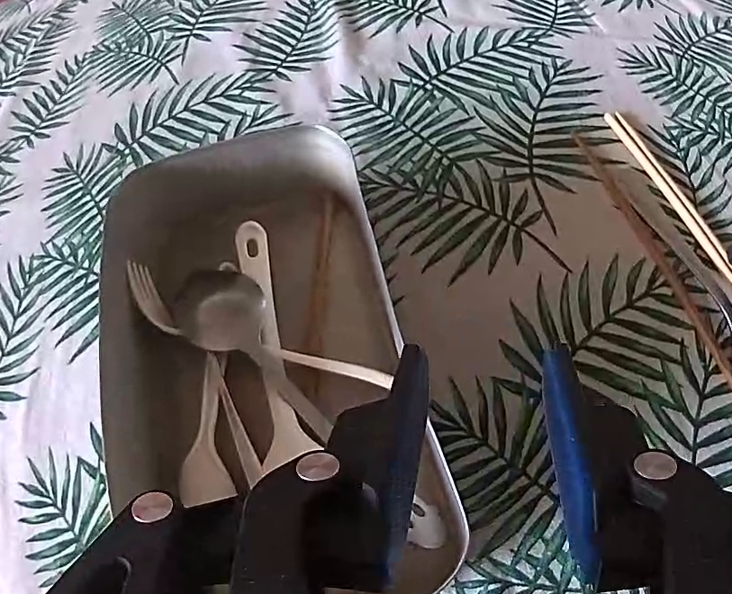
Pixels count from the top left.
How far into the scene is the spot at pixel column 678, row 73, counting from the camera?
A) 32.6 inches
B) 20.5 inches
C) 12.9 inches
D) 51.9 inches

C)

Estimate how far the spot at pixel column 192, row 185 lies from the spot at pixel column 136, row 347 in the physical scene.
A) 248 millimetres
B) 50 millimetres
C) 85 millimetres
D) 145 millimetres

C)

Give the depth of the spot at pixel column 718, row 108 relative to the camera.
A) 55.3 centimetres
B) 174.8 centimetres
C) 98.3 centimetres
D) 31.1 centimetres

D)

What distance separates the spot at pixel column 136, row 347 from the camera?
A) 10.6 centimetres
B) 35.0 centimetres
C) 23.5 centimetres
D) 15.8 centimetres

C)

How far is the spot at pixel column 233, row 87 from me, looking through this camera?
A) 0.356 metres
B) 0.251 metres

A)

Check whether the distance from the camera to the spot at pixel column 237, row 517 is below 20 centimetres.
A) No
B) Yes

B)

